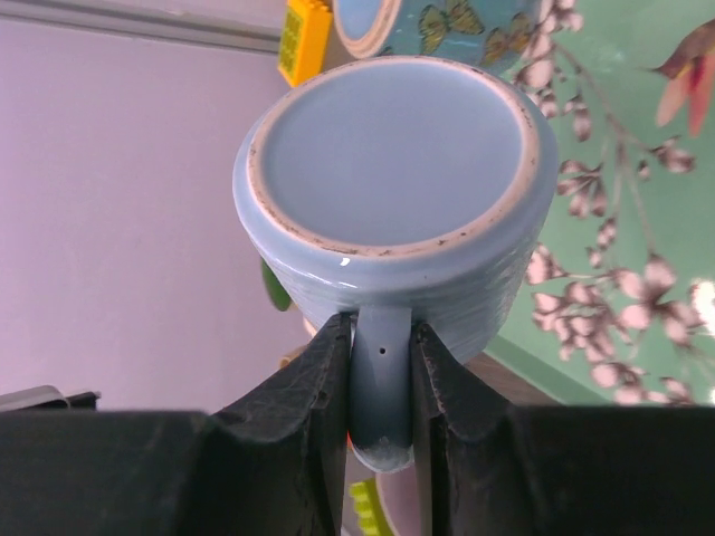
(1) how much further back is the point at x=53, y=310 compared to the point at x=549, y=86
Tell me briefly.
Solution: Around 31.6 cm deeper.
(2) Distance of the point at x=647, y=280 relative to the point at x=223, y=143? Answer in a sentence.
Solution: The distance is about 60.6 cm.
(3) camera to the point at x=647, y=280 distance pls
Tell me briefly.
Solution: 26.8 cm from the camera.
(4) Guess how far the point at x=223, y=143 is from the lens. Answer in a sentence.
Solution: The point at x=223, y=143 sits about 71.7 cm away.
